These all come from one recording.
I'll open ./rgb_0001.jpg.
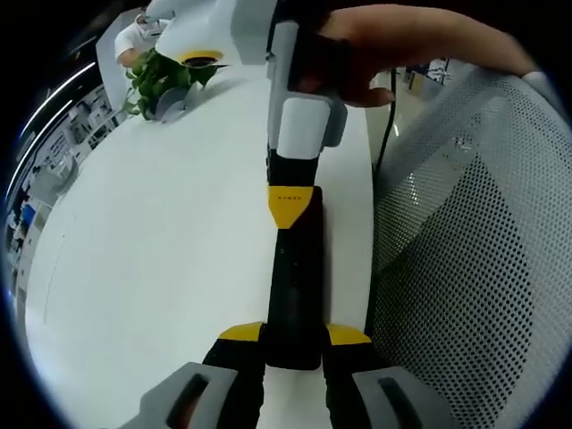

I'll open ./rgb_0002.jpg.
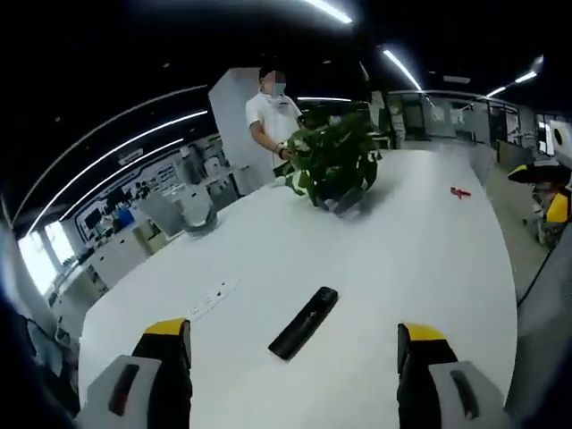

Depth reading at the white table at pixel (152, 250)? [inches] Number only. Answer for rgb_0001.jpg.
6.1
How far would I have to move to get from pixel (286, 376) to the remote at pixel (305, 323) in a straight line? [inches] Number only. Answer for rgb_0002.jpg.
3.7
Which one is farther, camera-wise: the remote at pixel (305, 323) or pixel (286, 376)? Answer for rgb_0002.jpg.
remote at pixel (305, 323)
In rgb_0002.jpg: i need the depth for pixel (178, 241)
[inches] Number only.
27.2
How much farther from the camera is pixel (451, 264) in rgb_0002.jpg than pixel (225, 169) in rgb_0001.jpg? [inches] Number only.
2.3
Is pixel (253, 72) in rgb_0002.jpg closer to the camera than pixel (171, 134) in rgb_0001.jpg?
nope
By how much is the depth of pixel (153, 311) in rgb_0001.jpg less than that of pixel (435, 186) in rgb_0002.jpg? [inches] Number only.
16.4
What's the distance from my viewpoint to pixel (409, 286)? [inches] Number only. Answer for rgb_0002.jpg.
10.8
